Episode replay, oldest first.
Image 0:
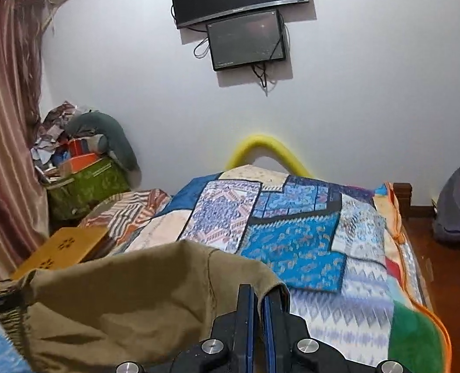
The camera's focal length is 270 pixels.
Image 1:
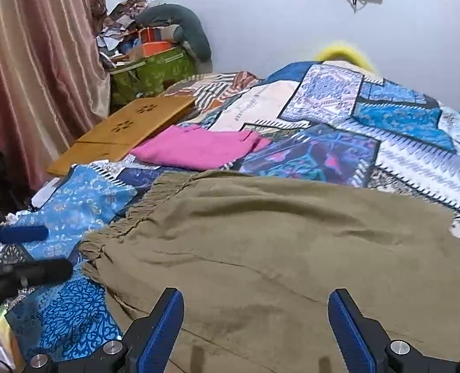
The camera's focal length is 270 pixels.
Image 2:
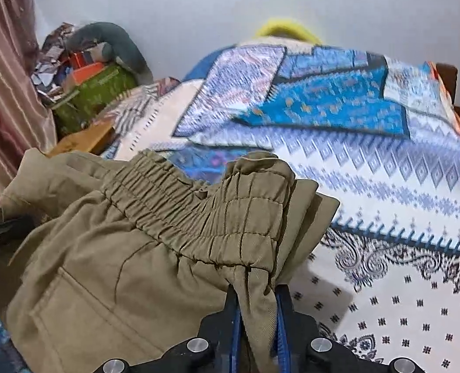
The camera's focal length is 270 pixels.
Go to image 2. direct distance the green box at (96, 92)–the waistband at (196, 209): 1.6 meters.
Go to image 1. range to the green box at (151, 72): 1.5 meters.
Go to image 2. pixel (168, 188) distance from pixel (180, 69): 1.6 meters.
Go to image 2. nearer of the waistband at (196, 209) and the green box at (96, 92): The waistband.
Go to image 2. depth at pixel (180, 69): 1.6 meters.
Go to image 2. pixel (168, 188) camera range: 0.2 meters.
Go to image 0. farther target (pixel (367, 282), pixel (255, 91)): Pixel (255, 91).
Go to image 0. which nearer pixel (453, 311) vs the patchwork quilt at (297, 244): The patchwork quilt at (297, 244).
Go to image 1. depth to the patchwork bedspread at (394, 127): 0.4 meters.
